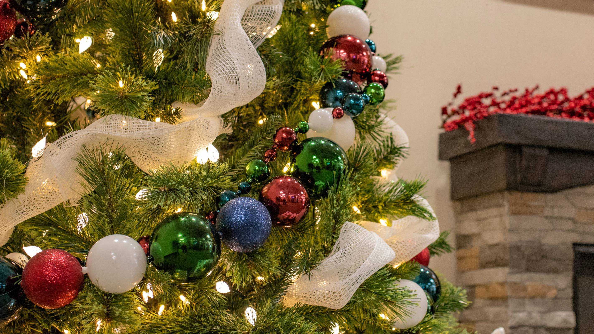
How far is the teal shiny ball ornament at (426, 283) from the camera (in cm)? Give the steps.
Edges: (421, 264), (436, 302)
True size ≈ 5.5 cm
Apparent size = √((436 - 421)² + (302 - 264)²) = 41 px
Focal length ≈ 630 px
Depth = focal length × true size / apparent size = 630 × 5.5 / 41 = 84.5 cm
